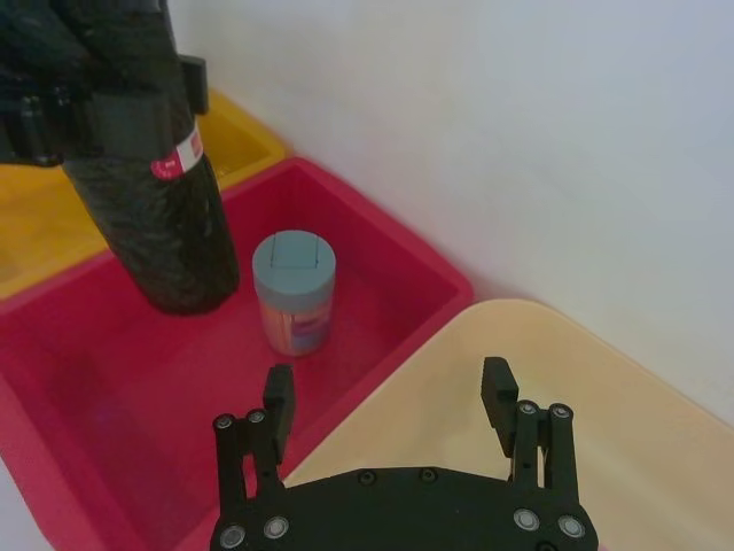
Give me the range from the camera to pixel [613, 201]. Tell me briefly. 216 mm.
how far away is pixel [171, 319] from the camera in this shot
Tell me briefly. Depth: 316 mm.
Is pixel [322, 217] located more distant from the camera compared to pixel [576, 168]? Yes
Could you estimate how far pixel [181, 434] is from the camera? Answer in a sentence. It's roughly 276 mm from the lens.
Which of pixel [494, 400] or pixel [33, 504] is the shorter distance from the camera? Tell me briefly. Looks like pixel [494, 400].
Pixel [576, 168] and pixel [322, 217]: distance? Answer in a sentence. It comes to 182 mm.
